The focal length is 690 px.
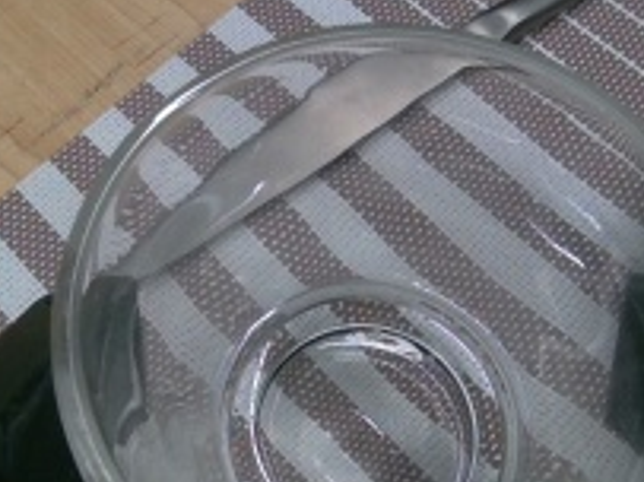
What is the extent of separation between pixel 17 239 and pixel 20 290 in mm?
14

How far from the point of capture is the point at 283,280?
0.157 m

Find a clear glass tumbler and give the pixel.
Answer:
(407,344)

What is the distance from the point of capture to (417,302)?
15.9cm

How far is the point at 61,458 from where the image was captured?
73 millimetres

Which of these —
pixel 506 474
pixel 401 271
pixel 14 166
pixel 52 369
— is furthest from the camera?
pixel 14 166

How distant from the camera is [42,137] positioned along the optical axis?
18.5 centimetres

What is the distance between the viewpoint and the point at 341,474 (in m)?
0.151

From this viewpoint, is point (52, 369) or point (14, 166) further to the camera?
point (14, 166)

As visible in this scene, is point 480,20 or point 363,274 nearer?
point 363,274

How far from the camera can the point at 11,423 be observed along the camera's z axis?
0.063 meters

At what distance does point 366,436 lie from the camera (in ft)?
0.505

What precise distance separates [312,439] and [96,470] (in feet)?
0.300

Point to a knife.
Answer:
[394, 87]

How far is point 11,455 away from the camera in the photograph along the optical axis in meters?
0.063

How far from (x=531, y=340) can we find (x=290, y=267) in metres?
0.055

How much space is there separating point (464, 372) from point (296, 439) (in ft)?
0.132

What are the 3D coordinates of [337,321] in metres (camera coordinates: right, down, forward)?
(0.004, 0.019, 0.161)

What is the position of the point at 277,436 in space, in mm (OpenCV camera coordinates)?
(-10, 43, 152)
